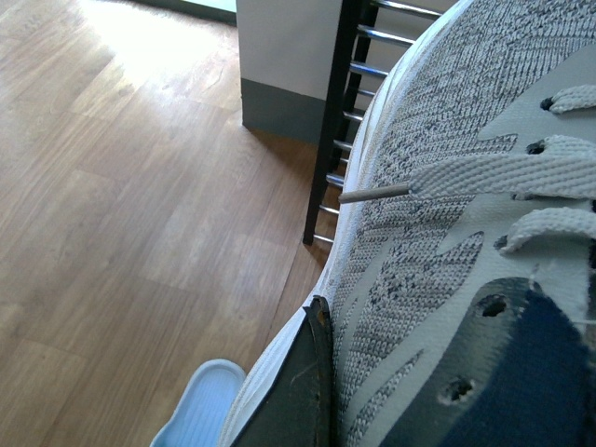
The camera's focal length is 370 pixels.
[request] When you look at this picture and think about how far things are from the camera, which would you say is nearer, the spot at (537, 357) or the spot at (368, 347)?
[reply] the spot at (537, 357)
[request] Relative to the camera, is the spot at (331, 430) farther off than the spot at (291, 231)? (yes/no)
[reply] no
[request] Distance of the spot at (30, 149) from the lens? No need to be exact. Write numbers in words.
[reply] seventy-four centimetres
